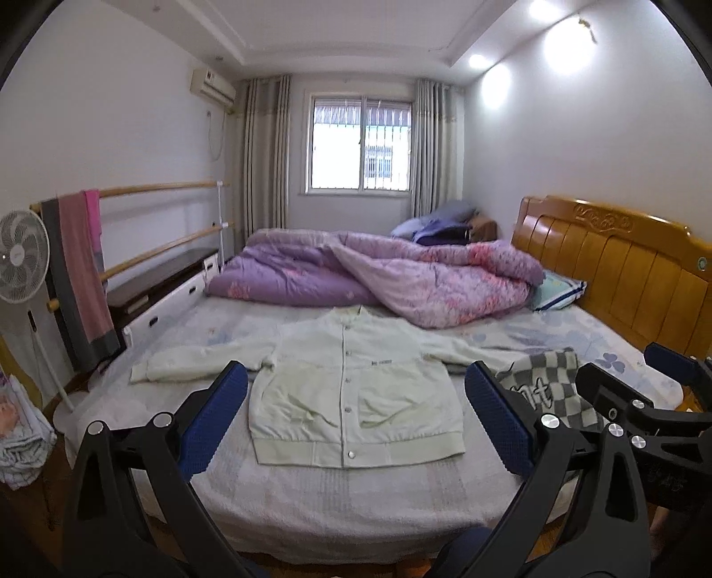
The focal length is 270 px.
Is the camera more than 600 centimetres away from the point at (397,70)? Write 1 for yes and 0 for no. 0
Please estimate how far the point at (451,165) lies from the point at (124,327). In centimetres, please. 390.0 centimetres.
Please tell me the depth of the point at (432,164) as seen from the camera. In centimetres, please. 329.0 centimetres.
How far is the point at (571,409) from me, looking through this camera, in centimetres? 45.3 centimetres.
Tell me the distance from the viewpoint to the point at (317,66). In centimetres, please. 256.9 centimetres.
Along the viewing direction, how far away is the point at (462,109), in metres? 3.060 metres.
